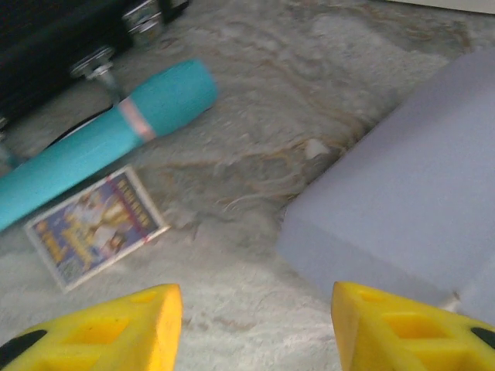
After mirroring the image top-to-bottom, is the teal tube at column 116, row 128 on the right or left side?
A. left B. right
Answer: A
Would shoving the teal tube at column 116, row 128 leftward bring it closer to the middle of the picture?
A. no B. yes
Answer: A
